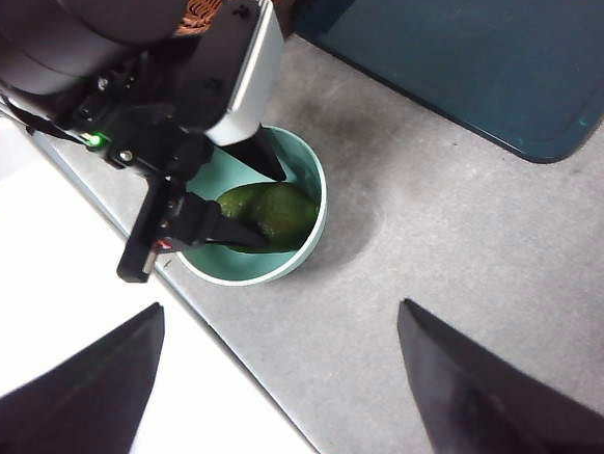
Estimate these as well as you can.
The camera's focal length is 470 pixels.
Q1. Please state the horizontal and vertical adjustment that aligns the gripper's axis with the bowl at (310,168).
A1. Right: 0.021 m and down: 0.026 m.

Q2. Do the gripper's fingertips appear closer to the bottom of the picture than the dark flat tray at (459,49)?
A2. Yes.

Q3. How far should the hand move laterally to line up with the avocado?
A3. Left: 0.009 m.

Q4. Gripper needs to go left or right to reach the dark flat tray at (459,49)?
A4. Right.

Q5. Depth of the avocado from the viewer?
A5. 0.321 m.

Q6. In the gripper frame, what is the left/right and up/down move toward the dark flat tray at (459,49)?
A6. Right: 0.141 m and up: 0.051 m.

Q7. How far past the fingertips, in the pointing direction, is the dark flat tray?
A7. 0.287 m.

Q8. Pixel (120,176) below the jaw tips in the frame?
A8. No.

